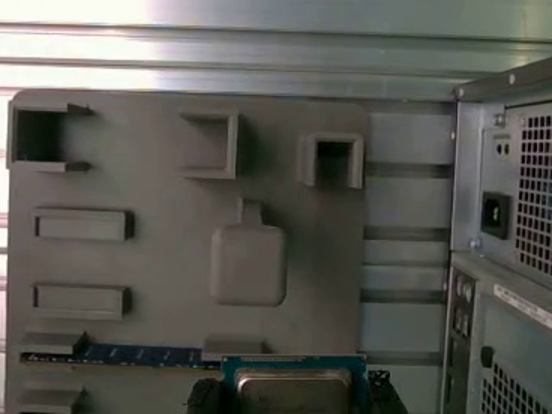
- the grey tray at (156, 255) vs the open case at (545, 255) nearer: The open case.
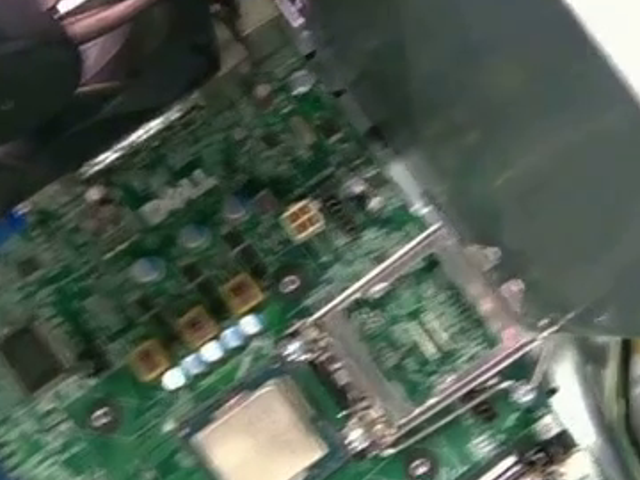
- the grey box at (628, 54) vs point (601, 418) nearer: The grey box at (628, 54).
